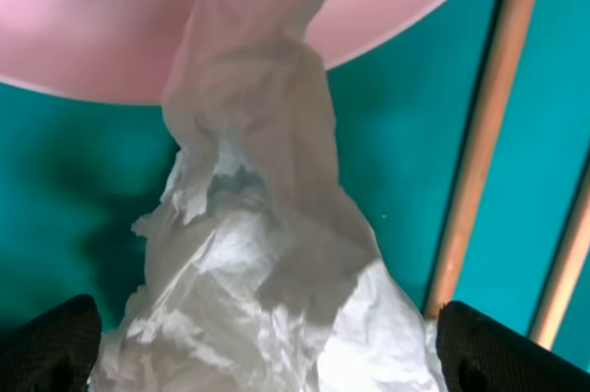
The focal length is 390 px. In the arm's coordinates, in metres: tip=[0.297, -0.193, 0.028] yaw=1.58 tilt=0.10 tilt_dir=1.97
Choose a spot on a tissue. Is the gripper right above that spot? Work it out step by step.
Tissue: pixel (259, 286)
Spot straight below the gripper: (266, 316)
Gap right in the image: about -0.001 m
Gap up in the image: about 0.009 m
Image right, in the arm's axes = (cos(yaw), sin(yaw)) = (cos(1.58), sin(1.58)) = (-0.009, 1.000)
Image up, in the arm's axes = (-sin(yaw), cos(yaw)) = (-1.000, -0.009)
Move = gap right * image right + gap up * image up = -0.001 * (-0.009, 1.000) + 0.009 * (-1.000, -0.009) = (-0.009, -0.001) m
Goal = tip + move = (0.297, -0.193) + (-0.009, -0.001) = (0.288, -0.194) m
Distance to move = sqrt((-0.009)^2 + (-0.001)^2) = 0.009 m
Lined up (within 0.02 m)? 0.009 < 0.02, so yes
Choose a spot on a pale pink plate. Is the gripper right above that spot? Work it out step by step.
Pale pink plate: pixel (70, 26)
Spot straight below the gripper: (266, 316)
Gap right in the image: about -0.042 m
Gap up in the image: about 0.065 m
Image right, in the arm's axes = (cos(yaw), sin(yaw)) = (cos(1.58), sin(1.58)) = (-0.009, 1.000)
Image up, in the arm's axes = (-sin(yaw), cos(yaw)) = (-1.000, -0.009)
Move = gap right * image right + gap up * image up = -0.042 * (-0.009, 1.000) + 0.065 * (-1.000, -0.009) = (-0.065, -0.043) m
Goal = tip + move = (0.297, -0.193) + (-0.065, -0.043) = (0.232, -0.236) m
Distance to move = sqrt((-0.065)^2 + (-0.043)^2) = 0.078 m
Lined up (within 0.02 m)? 0.078 >= 0.02, so no
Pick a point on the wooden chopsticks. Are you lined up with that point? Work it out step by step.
Wooden chopsticks: pixel (482, 157)
Spot straight below the gripper: (266, 316)
Gap right in the image: about 0.066 m
Gap up in the image: about 0.030 m
Image right, in the arm's axes = (cos(yaw), sin(yaw)) = (cos(1.58), sin(1.58)) = (-0.009, 1.000)
Image up, in the arm's axes = (-sin(yaw), cos(yaw)) = (-1.000, -0.009)
Move = gap right * image right + gap up * image up = 0.066 * (-0.009, 1.000) + 0.030 * (-1.000, -0.009) = (-0.031, 0.066) m
Goal = tip + move = (0.297, -0.193) + (-0.031, 0.066) = (0.266, -0.127) m
Distance to move = sqrt((-0.031)^2 + 0.066^2) = 0.073 m
Lined up (within 0.02 m)? 0.073 >= 0.02, so no
